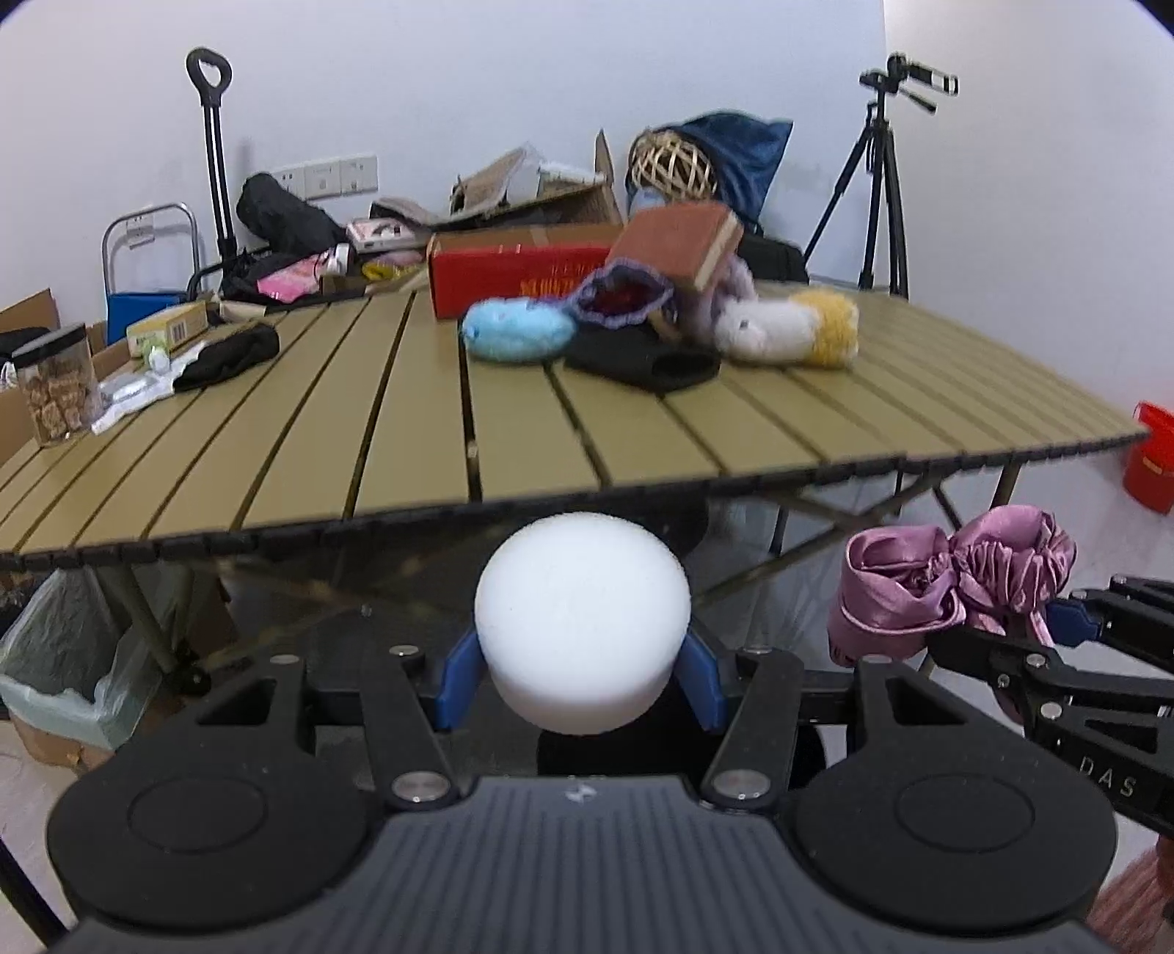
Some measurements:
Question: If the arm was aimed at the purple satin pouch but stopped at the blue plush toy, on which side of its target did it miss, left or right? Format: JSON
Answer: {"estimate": "left"}

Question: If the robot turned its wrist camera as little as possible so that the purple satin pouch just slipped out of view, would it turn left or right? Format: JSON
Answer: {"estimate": "left"}

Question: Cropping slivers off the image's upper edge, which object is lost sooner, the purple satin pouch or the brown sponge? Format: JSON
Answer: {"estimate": "the brown sponge"}

